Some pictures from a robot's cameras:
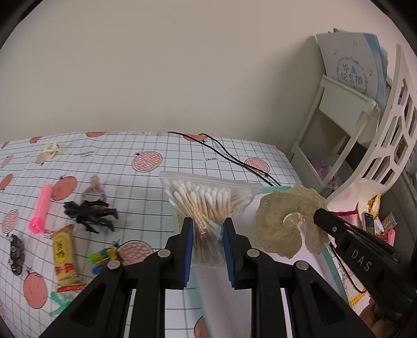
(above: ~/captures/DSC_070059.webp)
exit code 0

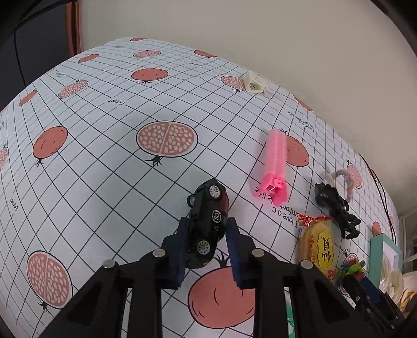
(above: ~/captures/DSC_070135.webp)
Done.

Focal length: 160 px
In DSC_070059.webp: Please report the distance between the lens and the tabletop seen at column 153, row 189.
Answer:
286 millimetres.
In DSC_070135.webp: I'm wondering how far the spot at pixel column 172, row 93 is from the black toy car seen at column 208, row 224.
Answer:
It comes to 212 millimetres.
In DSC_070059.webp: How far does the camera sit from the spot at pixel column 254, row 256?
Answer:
Roughly 72 millimetres from the viewpoint.
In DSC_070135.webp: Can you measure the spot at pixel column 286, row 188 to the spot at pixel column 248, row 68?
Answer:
Close to 393 millimetres.
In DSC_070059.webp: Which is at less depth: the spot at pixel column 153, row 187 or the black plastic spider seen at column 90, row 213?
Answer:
Should be the black plastic spider seen at column 90, row 213.
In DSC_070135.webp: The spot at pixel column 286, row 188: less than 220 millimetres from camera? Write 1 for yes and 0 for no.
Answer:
1
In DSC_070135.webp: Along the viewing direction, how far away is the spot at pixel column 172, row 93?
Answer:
Roughly 239 millimetres.
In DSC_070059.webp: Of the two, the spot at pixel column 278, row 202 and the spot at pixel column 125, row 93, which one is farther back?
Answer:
Looks like the spot at pixel column 125, row 93.
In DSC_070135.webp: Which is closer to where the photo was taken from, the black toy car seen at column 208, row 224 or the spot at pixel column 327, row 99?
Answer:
The black toy car seen at column 208, row 224 is the nearer one.
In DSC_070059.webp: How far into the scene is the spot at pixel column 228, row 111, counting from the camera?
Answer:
Depth: 463 millimetres.
